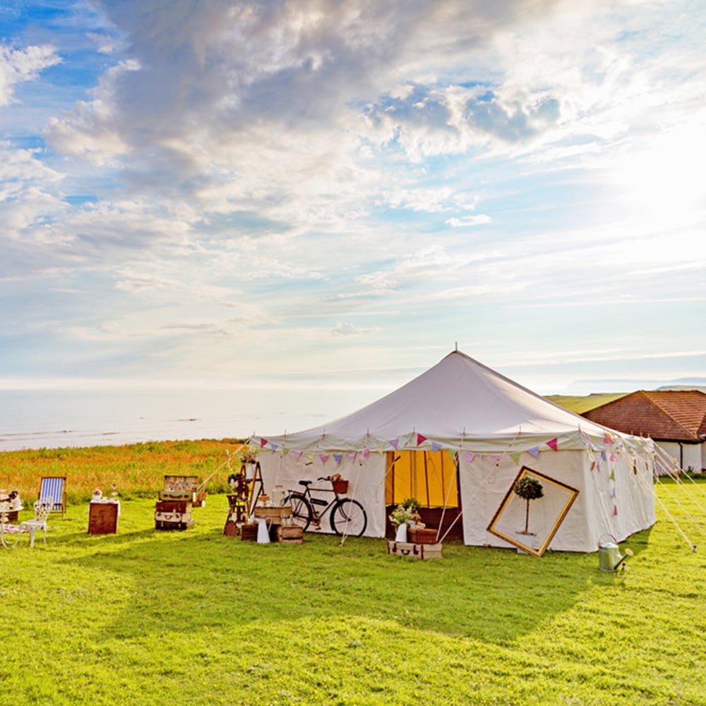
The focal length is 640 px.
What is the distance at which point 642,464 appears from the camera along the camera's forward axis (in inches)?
512

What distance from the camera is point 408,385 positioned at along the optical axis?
12.7m

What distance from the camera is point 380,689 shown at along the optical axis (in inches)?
186

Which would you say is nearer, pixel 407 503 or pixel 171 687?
pixel 171 687

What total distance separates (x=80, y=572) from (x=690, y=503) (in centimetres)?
1443

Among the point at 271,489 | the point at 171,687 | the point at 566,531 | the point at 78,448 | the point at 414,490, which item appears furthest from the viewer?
the point at 78,448

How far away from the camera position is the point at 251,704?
449cm

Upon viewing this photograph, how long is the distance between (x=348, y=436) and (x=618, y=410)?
21754 millimetres

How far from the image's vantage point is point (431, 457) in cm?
1475

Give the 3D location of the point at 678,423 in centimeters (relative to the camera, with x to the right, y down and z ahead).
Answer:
(1331, 290, 2609)

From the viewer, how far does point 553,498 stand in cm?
1005

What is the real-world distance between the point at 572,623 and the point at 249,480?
731 centimetres

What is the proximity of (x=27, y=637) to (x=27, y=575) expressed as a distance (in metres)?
2.64

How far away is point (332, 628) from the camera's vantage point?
604cm

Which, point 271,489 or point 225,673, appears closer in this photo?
point 225,673

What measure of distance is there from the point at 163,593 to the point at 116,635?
4.67 ft

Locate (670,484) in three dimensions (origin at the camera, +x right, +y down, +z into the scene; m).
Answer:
(10.79, 4.48, 21.72)

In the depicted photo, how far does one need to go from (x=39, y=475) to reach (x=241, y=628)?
14.7 meters

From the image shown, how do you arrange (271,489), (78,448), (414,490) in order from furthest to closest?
(78,448), (414,490), (271,489)

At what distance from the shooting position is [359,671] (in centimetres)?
504

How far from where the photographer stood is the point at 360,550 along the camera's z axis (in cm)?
998

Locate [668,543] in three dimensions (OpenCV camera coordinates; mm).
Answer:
(5270, 3193, 10680)
